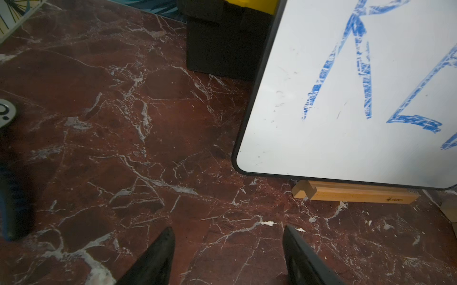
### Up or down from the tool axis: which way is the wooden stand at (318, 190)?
down

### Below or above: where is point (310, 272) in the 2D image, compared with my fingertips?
below

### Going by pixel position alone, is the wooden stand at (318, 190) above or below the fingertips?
above

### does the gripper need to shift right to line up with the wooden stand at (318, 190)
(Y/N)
Y

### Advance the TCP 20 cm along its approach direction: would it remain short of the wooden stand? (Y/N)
N

